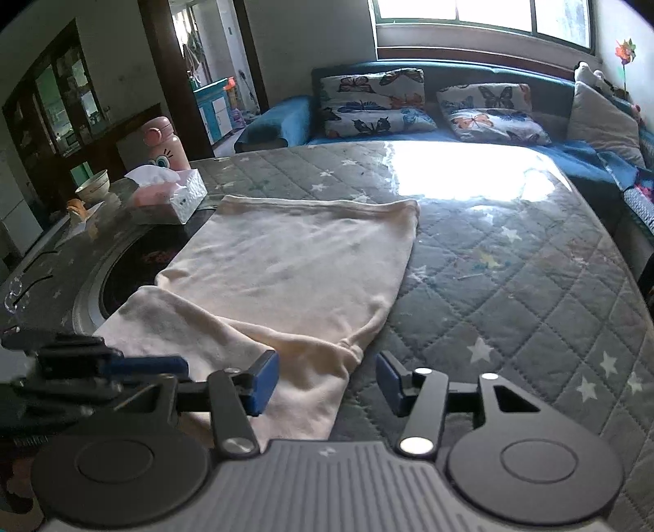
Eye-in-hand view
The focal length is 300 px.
Query: Need the closer of pixel 341,203 and pixel 324,249 to the camera.
Result: pixel 324,249
Query: Let me know the depth of pixel 469,477.
Result: 4.2 cm
Query: What is the Euclidean distance between pixel 341,203 and pixel 287,204?
Result: 7.7 cm
Query: I'm trying to tell which is farther from the camera, pixel 435,216 or pixel 229,207.
Result: pixel 229,207
Query: Distance of pixel 287,204 from the lens?
Result: 39.3 cm
Query: How far is it from pixel 469,477 over to pixel 435,216?
Result: 33.2 cm
Query: What's the camera depth reading for pixel 339,185?
Result: 42.2 cm
